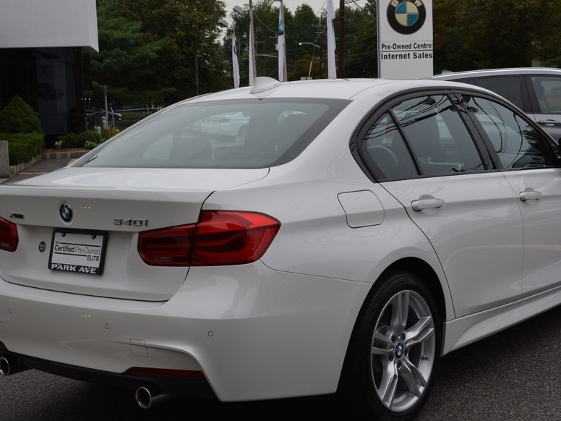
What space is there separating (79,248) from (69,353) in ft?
1.41

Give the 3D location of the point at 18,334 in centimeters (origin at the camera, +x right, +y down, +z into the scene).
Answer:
(-112, 53, 366)

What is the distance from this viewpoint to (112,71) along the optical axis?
68.1 m

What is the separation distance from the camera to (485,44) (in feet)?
184

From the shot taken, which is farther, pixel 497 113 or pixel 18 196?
pixel 497 113

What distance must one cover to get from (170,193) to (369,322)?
101 cm

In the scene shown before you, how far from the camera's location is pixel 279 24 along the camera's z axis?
127ft

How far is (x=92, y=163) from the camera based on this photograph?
428 centimetres

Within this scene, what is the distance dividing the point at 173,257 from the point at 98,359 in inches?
20.6

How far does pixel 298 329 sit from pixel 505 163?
6.95 feet

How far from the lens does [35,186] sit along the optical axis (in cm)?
377

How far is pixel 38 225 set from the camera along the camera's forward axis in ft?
12.1

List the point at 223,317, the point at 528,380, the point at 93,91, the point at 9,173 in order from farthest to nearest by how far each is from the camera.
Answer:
the point at 93,91 > the point at 9,173 > the point at 528,380 > the point at 223,317

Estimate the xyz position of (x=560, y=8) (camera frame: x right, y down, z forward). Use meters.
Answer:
(18.21, -13.13, 55.01)

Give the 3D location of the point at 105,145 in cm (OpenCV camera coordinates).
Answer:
(-94, -35, 460)

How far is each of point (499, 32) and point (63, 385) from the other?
54.1 meters

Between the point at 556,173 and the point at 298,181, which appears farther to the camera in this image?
the point at 556,173

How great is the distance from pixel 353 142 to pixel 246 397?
1308 millimetres

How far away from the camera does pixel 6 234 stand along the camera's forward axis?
12.8 ft

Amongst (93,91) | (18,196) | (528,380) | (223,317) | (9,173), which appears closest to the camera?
(223,317)

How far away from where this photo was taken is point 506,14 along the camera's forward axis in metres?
54.2

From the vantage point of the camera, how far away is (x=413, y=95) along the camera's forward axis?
14.7ft

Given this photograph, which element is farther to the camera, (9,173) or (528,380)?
(9,173)
